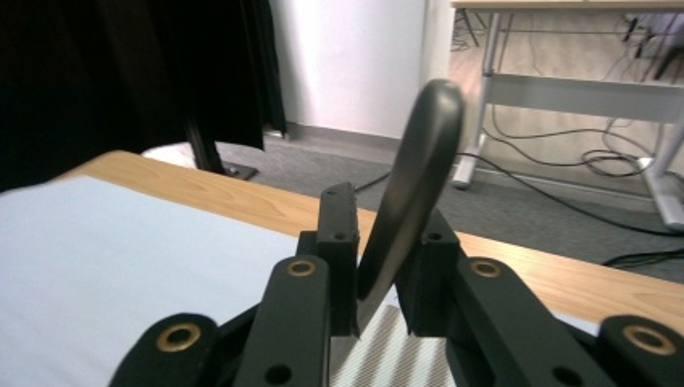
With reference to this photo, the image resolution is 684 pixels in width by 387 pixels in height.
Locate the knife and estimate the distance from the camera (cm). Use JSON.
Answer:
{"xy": [412, 194], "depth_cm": 6.7}

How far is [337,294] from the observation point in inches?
3.21

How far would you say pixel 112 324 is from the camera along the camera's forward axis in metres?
0.288

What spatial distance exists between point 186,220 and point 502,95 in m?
1.559

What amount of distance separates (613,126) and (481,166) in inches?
36.10

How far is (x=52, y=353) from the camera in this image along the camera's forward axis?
0.269 metres

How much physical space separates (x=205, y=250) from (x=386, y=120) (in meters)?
1.519

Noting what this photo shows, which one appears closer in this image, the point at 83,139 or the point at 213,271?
the point at 213,271

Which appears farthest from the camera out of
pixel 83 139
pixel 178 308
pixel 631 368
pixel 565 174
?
pixel 565 174

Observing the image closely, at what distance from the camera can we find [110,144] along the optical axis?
4.433 feet

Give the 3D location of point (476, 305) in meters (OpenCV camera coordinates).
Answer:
(0.024, 0.020, 0.062)

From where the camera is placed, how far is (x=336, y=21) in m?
1.583

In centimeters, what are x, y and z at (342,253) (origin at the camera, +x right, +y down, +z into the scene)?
(0.0, 1.4, 7.9)

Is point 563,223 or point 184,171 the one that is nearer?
point 184,171

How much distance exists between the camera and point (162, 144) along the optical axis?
1536 millimetres

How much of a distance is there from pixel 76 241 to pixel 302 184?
4.123 feet

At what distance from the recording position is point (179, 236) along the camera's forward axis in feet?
1.237

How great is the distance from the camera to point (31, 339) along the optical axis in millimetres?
282
